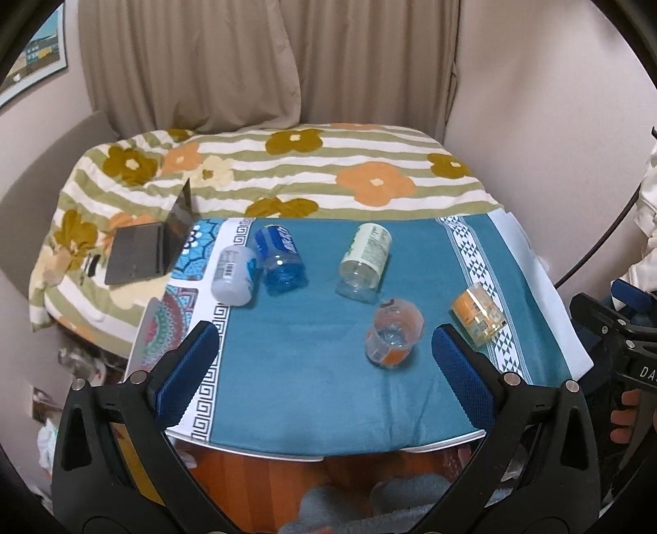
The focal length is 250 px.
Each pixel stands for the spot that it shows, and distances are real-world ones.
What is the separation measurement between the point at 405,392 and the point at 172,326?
1.159ft

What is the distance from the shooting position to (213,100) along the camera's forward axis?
114.0 centimetres

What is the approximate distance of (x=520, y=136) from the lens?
75.1 cm

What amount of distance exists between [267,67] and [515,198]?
4.416 feet

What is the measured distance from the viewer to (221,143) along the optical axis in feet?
3.565

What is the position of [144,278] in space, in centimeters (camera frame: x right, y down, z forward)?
(-53.5, 7.6, 60.1)

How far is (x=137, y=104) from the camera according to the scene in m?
0.992

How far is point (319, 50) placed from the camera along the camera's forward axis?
1043mm

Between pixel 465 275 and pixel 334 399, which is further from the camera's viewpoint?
pixel 465 275

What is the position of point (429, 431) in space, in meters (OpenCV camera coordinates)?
(0.130, 0.226, 0.241)

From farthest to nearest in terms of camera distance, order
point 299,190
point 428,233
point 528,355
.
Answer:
point 299,190 > point 428,233 > point 528,355

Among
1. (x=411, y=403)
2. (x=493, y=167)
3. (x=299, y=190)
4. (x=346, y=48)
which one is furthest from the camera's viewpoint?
(x=346, y=48)

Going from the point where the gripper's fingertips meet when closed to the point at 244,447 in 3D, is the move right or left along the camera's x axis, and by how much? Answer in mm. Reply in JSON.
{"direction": "left", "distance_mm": 100}

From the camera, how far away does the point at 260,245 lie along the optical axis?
0.374 meters

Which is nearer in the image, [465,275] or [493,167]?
[465,275]

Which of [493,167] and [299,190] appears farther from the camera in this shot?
[493,167]

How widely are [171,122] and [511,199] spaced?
6.206 feet

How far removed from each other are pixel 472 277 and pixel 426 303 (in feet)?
0.387

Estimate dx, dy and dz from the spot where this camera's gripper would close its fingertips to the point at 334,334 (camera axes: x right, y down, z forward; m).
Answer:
(0.012, 0.079, 0.210)

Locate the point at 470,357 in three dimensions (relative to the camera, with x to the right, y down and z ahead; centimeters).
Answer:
(5.6, 4.1, 8.1)

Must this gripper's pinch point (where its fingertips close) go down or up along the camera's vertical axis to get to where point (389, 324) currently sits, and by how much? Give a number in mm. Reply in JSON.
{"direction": "down", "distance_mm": 44}

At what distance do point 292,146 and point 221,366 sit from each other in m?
0.984

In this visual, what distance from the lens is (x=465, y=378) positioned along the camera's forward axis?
78mm

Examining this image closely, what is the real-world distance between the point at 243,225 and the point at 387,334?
0.348 meters

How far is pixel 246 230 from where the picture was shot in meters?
0.473

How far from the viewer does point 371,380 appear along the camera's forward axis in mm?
295

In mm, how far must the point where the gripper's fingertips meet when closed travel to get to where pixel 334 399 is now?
210
